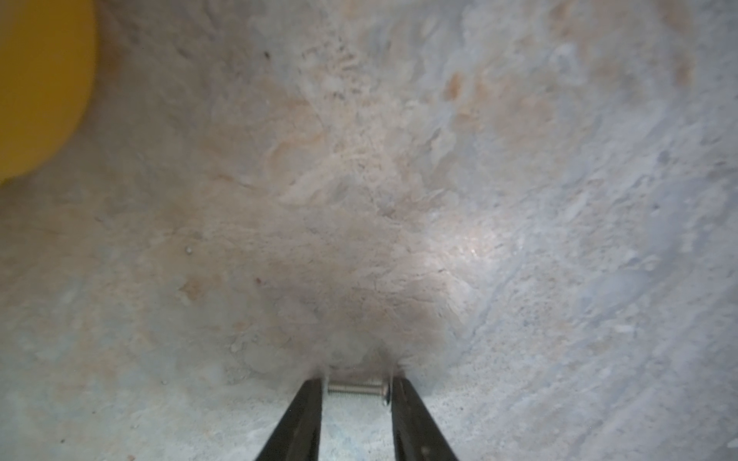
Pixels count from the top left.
- camera-to-point (591, 115) distance: 0.062 metres
- point (140, 287) depth value: 0.077 metres
- measured distance point (97, 345) to point (499, 199): 0.131 metres
- farther from camera (point (321, 163) vs point (301, 379)): point (301, 379)
